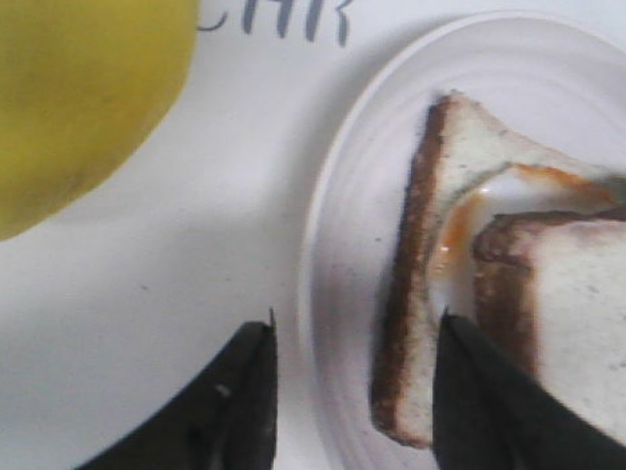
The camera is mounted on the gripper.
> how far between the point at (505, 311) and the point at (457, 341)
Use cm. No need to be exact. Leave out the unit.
6
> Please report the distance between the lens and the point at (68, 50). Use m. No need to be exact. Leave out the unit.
0.12
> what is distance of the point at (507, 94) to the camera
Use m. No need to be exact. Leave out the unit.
0.24
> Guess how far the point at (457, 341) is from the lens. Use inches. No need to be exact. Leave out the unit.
4
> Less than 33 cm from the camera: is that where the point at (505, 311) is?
Yes.
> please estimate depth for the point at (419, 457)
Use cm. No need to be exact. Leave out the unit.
21
